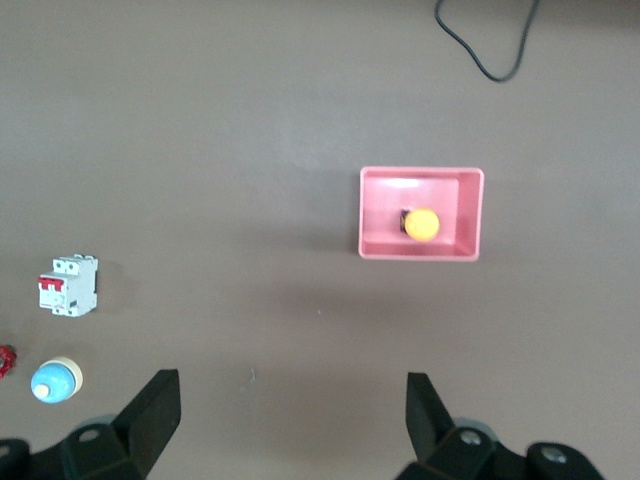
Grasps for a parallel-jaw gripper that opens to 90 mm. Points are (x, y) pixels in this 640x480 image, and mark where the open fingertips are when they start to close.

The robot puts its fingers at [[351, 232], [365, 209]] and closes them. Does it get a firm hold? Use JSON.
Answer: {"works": false, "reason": "slips"}

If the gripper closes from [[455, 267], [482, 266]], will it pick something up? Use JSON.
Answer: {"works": false, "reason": "slips"}

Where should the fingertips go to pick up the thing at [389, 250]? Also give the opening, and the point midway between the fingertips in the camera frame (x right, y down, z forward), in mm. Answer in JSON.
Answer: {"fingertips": [[443, 264], [446, 242]], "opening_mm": 30, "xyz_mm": [158, 16, 500]}

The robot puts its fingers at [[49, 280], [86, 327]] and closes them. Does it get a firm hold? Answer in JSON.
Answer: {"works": false, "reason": "slips"}

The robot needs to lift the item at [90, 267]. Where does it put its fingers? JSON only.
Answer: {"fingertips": [[71, 254], [73, 318]]}

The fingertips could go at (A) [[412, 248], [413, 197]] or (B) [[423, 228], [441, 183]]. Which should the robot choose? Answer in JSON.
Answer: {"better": "A", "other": "finger_hits_object"}

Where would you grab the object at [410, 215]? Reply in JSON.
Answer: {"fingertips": [[407, 244], [426, 200]]}

